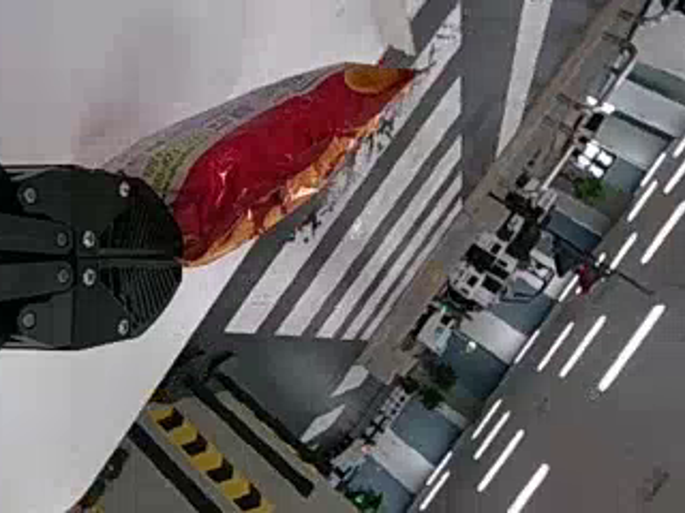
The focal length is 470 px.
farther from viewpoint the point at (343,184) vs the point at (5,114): the point at (343,184)
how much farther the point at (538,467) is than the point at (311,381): 87 cm
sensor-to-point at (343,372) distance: 642 cm
